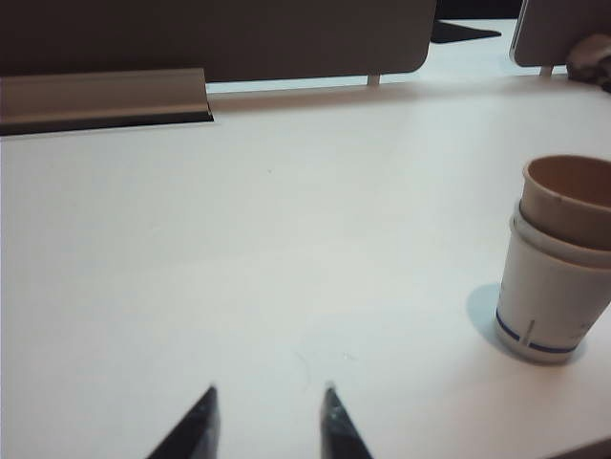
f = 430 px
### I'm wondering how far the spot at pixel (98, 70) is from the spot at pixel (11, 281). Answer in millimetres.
Close to 462 mm.

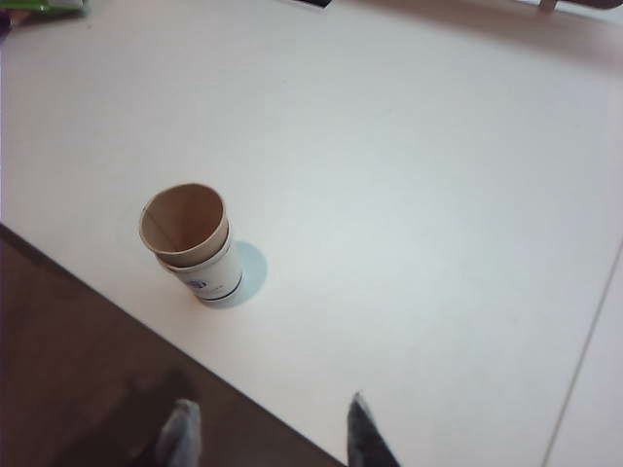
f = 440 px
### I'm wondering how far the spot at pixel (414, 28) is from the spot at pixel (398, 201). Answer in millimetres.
Close to 338 mm.

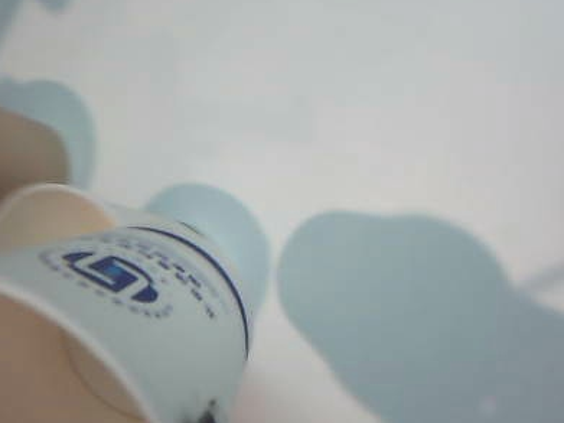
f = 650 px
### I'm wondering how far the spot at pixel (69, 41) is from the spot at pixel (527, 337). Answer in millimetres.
Close to 258 mm.

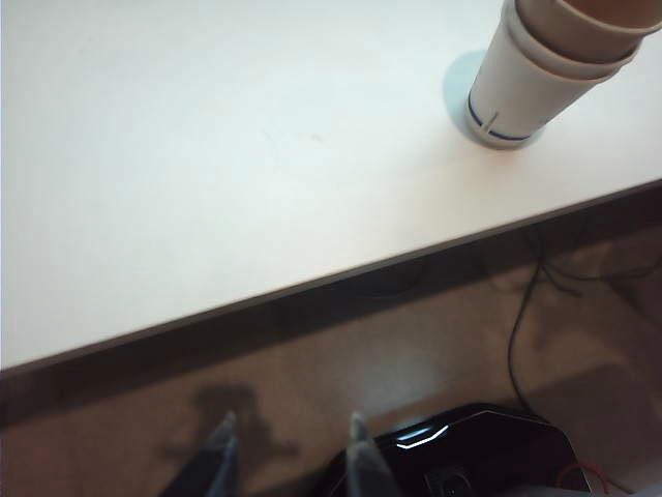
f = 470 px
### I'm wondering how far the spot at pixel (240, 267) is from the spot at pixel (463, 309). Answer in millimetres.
Close to 883 mm.

